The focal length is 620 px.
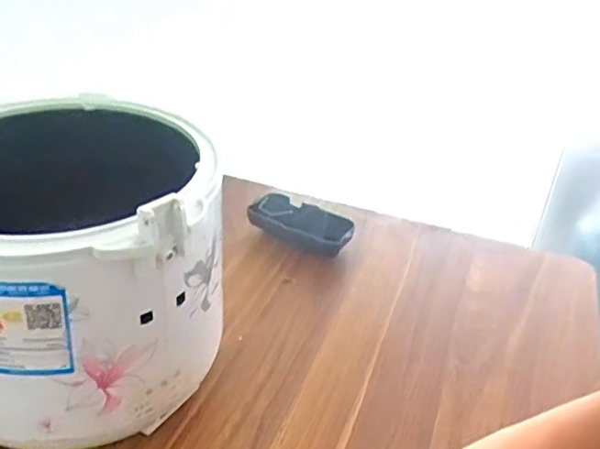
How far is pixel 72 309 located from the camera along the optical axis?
0.33m

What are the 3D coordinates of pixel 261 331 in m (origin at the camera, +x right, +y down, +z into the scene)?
(-0.032, 0.091, 0.526)

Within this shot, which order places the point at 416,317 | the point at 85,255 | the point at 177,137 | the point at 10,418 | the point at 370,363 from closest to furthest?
the point at 85,255 < the point at 10,418 < the point at 177,137 < the point at 370,363 < the point at 416,317

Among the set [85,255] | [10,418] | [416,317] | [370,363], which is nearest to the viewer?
[85,255]

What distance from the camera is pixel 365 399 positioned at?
457 mm

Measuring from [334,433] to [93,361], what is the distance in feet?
0.58

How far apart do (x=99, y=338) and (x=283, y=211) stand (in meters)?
0.33

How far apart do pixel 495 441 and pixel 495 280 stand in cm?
26.6

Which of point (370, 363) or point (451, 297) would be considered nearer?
point (370, 363)

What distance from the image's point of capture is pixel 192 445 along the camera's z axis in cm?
42.1

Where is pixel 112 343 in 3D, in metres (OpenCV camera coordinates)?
(-0.107, 0.068, 0.353)

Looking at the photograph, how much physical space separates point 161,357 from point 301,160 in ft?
4.45

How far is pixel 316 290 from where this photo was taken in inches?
22.28

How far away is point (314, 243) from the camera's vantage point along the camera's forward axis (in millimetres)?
626

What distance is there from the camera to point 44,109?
47.2cm

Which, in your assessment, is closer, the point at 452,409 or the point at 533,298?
the point at 452,409

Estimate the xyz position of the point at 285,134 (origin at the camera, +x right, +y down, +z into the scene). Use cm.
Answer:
(-3.8, -23.9, 163.3)

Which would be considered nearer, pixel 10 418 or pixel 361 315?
pixel 10 418

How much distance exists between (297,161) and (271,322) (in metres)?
1.23

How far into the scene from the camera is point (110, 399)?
1.220 ft

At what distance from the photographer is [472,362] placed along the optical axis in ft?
1.69

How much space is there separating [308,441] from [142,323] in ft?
0.51

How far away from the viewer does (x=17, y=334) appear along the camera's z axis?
330mm
